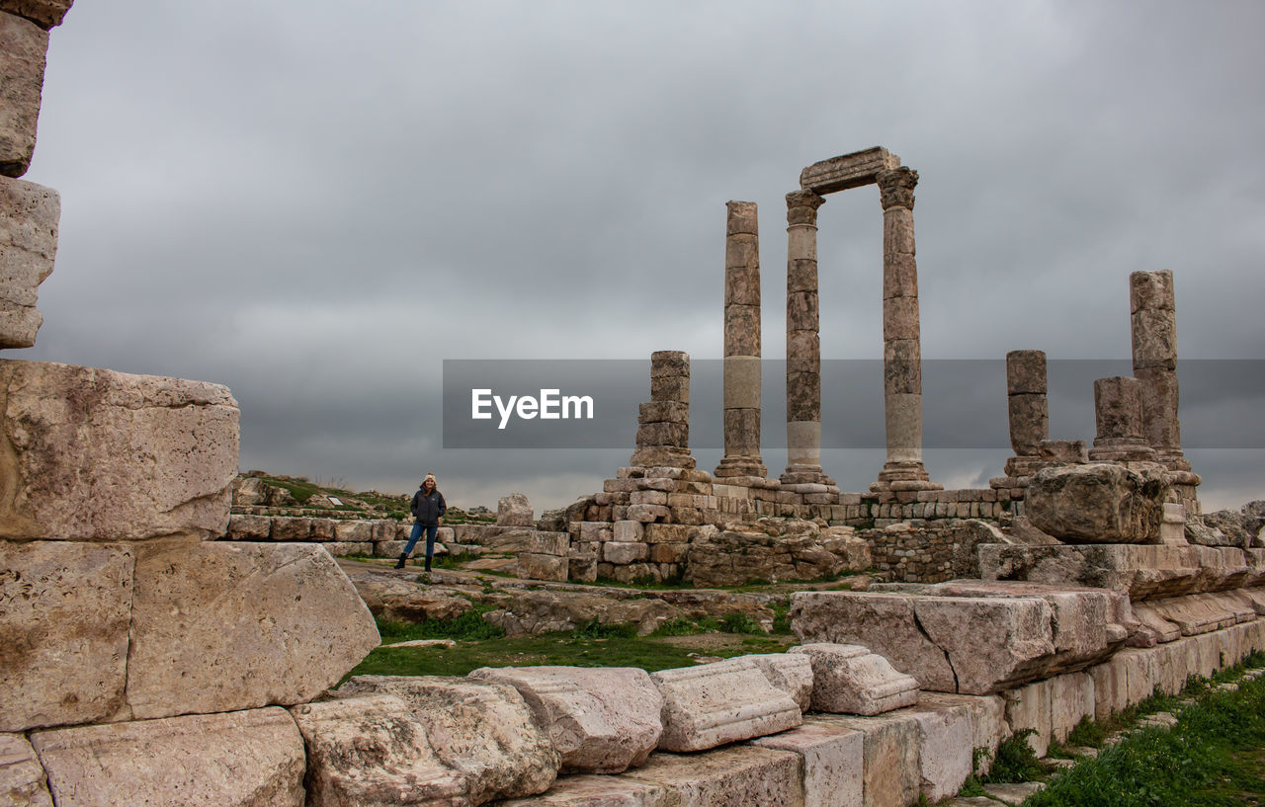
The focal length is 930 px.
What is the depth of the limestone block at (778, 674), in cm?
471.5
